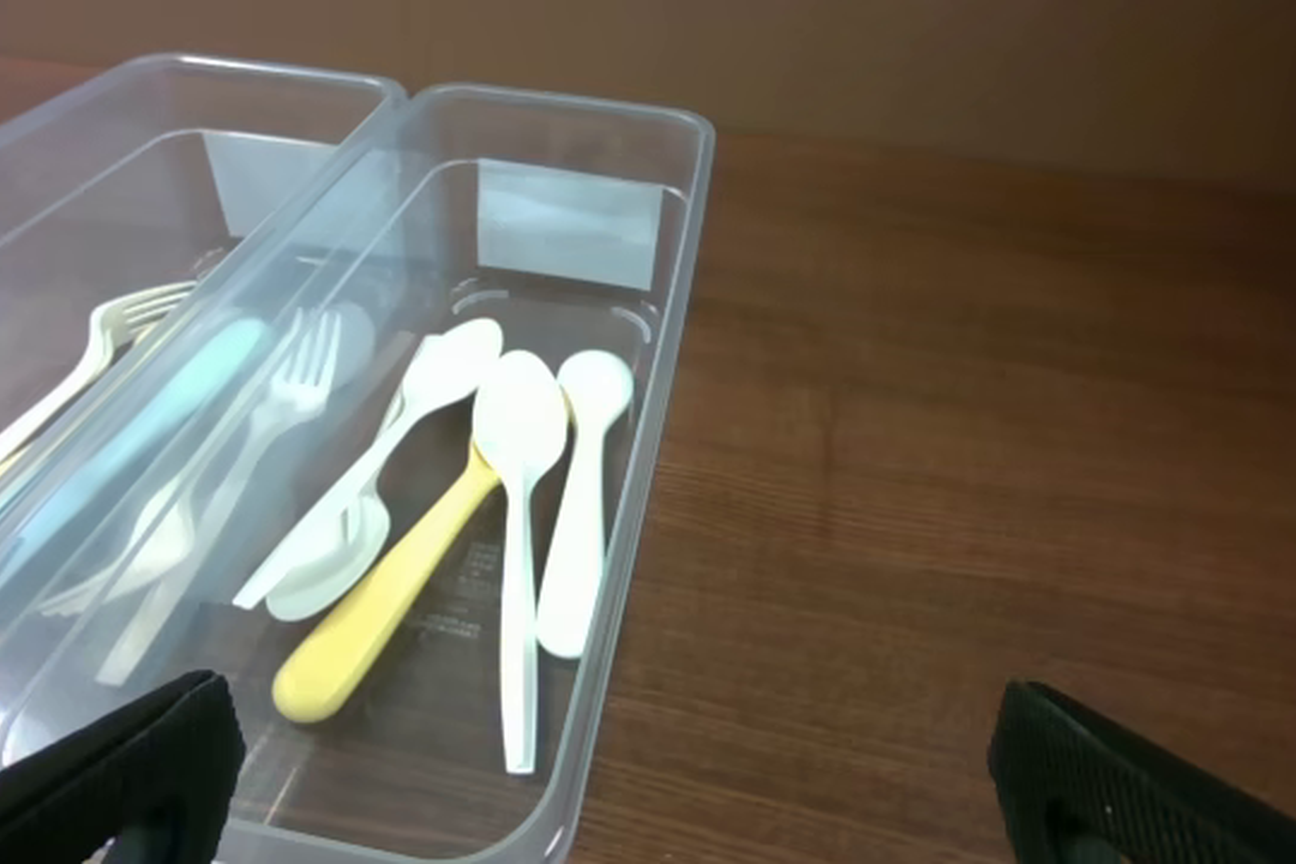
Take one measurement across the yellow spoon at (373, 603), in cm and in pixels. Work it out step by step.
Actual size ≈ 10.8 cm
Edges: (289, 716), (482, 459)
Size in pixels = √((482 − 289)² + (716 − 459)²) = 321 px
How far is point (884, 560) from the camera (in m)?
0.295
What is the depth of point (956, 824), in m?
0.226
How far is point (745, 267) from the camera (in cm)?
43.9
